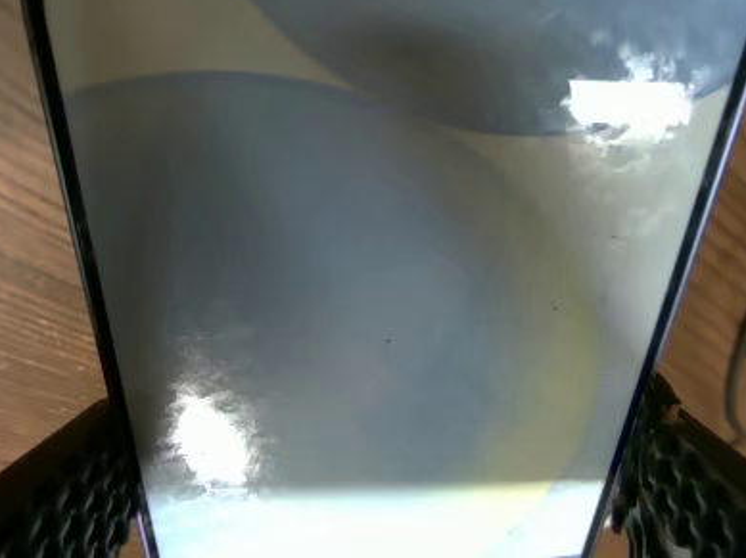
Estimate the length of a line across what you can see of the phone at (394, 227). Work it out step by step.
Physical span: about 7.4 cm
Edges: (71, 227), (704, 227)
Span in the image = 704 - 71 = 633 px
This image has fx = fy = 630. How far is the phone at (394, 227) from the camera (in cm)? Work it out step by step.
Depth = focal length * physical span / span in the image = 630 * 7.4 / 633 = 7.4 cm
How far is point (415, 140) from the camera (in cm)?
6.8
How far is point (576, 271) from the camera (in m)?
0.076
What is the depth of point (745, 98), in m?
0.067
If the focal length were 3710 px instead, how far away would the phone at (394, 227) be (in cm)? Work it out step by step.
Depth = focal length * physical span / span in the image = 3710 * 7.4 / 633 = 43.4 cm
